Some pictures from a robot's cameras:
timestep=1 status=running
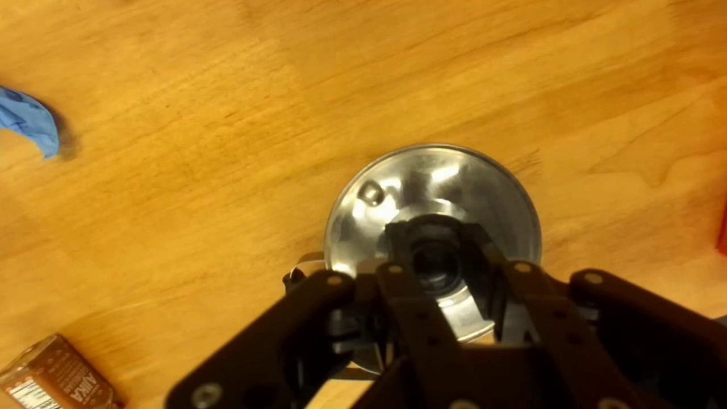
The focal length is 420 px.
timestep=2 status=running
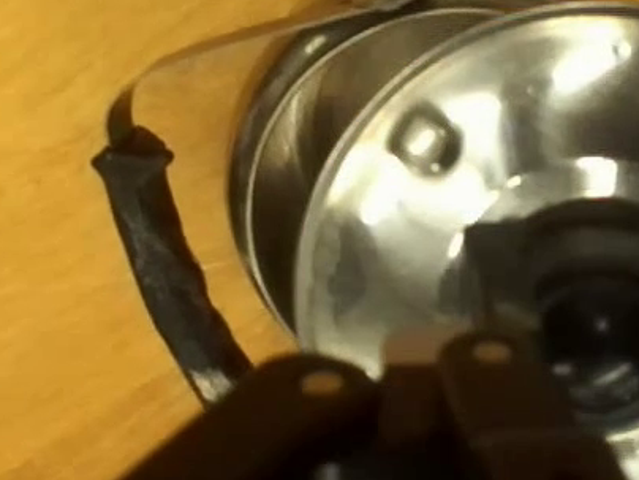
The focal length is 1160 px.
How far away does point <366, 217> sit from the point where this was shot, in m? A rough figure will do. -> 0.18 m.
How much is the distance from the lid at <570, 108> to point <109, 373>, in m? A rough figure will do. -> 0.22 m.
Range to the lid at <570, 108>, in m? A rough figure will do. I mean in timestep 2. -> 0.18 m.
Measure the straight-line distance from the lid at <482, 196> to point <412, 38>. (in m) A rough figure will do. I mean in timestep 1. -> 0.17 m.
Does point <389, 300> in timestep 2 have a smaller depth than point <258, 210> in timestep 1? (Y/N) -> Y.
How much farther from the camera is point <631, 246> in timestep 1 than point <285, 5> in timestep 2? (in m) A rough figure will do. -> 0.05 m.
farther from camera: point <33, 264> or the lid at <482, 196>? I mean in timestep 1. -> Point <33, 264>.
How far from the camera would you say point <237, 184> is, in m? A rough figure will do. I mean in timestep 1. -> 0.34 m.
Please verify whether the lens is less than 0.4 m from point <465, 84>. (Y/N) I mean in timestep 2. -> Y.
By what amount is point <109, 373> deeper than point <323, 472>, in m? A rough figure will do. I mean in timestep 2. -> 0.25 m.
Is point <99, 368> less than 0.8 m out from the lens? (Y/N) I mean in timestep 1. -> Y.
